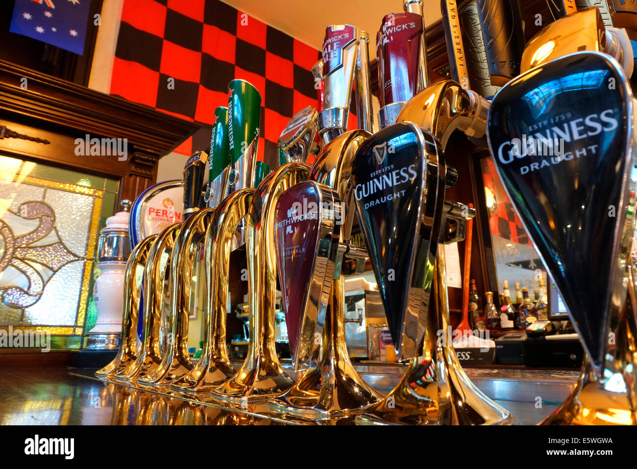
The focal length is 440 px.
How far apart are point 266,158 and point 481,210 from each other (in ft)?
5.14

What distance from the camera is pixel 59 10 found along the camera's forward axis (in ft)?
7.66

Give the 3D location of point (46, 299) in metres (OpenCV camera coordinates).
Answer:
(-1.25, 0.29, 2.03)

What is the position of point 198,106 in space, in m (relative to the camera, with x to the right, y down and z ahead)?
(-0.79, -0.84, 2.91)

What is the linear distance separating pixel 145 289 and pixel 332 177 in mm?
364

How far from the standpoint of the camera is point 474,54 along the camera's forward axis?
1.39 ft

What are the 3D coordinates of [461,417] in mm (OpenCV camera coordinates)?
(75, 95, 231)

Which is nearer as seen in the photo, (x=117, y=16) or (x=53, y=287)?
(x=53, y=287)

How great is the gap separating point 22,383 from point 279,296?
4.09 feet

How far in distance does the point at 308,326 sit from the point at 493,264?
9.33ft

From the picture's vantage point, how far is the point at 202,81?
297cm

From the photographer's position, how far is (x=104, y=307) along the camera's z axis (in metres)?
1.00

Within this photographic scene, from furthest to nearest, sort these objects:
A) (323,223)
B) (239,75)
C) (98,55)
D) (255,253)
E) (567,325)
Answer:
(239,75)
(98,55)
(567,325)
(255,253)
(323,223)

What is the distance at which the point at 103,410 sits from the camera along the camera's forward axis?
324 mm

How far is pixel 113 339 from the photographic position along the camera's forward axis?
0.96 m

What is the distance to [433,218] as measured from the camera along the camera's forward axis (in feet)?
0.77

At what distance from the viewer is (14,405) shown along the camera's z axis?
14.0 inches

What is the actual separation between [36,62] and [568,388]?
294 cm

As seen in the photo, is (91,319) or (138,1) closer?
(91,319)

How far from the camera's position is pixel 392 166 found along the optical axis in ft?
0.83

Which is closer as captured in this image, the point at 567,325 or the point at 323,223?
the point at 323,223

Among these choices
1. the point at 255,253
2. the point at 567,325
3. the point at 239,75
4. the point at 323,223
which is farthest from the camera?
the point at 239,75

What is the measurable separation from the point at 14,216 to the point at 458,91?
2253 millimetres
